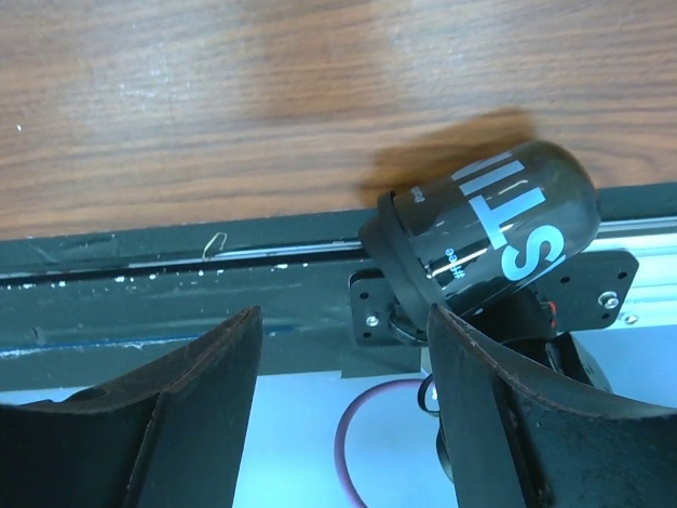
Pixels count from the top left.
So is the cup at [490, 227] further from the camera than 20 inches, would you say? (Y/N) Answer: N
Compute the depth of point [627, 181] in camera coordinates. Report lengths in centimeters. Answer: Approximately 25.9 centimeters
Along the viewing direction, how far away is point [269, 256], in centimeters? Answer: Approximately 29.6 centimeters
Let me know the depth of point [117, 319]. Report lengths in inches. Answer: Approximately 12.6 inches
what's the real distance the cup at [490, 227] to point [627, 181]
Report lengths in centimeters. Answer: Approximately 12.9 centimeters
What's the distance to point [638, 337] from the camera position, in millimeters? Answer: Approximately 339 millimeters
